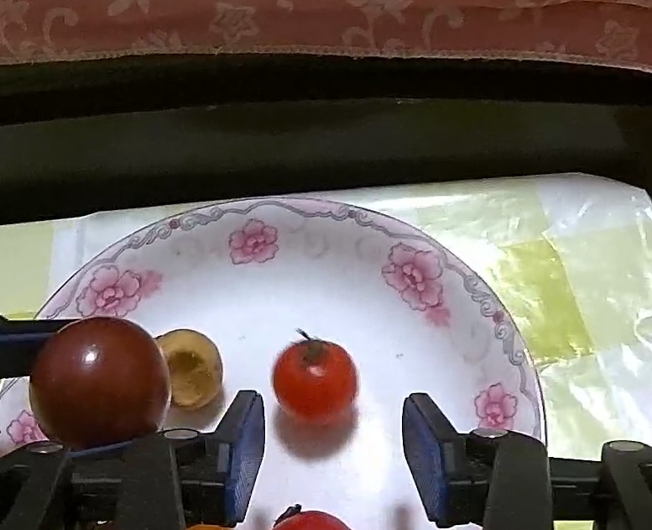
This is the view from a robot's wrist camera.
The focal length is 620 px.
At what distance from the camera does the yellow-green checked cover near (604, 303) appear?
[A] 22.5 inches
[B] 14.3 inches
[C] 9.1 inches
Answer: C
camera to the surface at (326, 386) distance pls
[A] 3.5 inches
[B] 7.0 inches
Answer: B
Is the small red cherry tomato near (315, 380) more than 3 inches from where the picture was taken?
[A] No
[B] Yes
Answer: B
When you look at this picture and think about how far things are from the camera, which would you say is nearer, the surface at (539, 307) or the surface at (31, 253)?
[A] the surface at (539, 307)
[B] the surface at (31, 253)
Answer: A
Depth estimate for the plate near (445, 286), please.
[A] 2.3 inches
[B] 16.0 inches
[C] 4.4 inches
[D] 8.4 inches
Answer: D
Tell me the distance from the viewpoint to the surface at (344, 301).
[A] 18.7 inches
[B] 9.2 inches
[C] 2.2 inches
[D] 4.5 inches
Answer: B
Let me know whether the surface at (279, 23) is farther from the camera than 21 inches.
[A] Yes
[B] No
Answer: B
